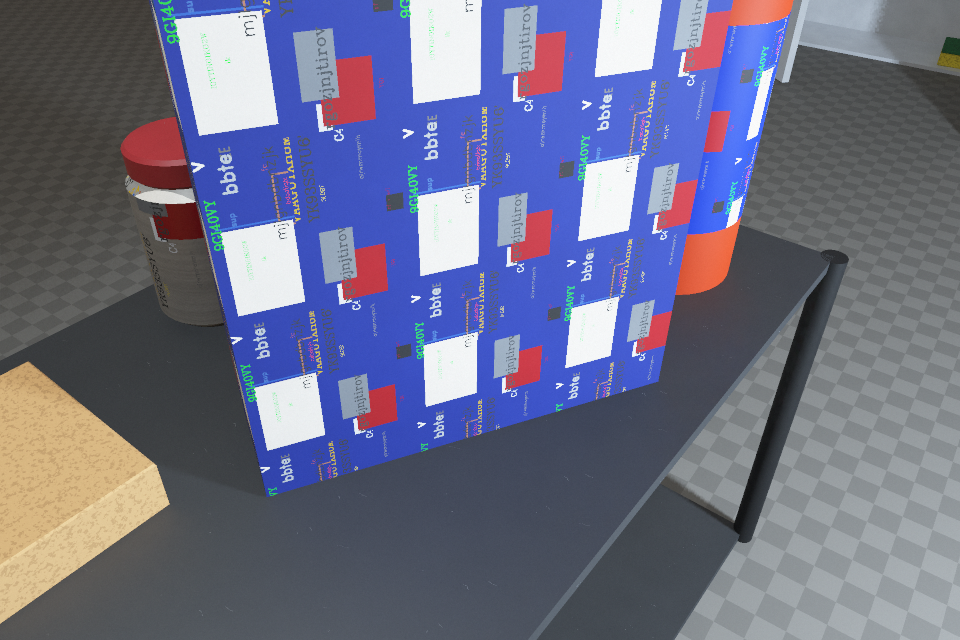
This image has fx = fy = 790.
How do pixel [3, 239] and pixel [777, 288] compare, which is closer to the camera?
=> pixel [777, 288]
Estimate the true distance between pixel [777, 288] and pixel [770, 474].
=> approx. 7.7 in
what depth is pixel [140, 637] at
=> approx. 11.0 in
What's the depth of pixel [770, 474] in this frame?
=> approx. 23.3 in
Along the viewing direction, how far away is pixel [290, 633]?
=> approx. 11.0 in
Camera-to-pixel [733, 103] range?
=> approx. 15.1 in
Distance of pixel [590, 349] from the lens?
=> approx. 14.0 in
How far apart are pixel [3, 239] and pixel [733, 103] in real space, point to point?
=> approx. 37.4 in
